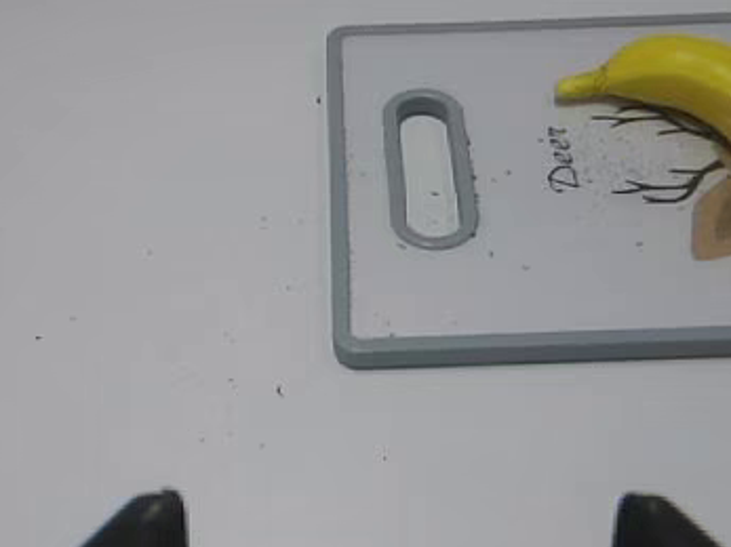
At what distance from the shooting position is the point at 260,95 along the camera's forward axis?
1.768ft

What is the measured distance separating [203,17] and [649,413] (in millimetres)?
335

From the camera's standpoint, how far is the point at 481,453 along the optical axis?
397 millimetres

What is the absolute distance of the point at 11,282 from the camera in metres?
0.46

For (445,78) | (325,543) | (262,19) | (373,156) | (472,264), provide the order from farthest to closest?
(262,19) → (445,78) → (373,156) → (472,264) → (325,543)

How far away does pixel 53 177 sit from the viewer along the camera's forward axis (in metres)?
0.50

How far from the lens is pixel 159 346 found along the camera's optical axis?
0.43m

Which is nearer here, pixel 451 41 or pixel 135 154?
pixel 135 154

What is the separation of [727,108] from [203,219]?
0.25 meters

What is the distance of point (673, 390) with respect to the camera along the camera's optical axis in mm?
414

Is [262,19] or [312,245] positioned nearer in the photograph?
[312,245]

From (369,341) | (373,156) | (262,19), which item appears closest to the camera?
(369,341)

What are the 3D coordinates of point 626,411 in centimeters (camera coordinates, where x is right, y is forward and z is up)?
(10.4, 40.8, -5.5)

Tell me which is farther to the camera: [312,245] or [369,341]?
[312,245]

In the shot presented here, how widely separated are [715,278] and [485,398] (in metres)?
0.12

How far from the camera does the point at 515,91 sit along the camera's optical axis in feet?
1.74

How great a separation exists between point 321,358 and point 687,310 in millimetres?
155

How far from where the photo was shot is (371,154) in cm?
50.2

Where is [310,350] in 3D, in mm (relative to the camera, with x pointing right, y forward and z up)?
(-23, 430, -32)

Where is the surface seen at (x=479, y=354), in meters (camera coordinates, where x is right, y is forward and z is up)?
(0.047, 0.422, -0.033)

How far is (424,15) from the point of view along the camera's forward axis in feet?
1.91

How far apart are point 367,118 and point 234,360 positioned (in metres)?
0.16

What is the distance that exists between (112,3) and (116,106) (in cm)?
9.1
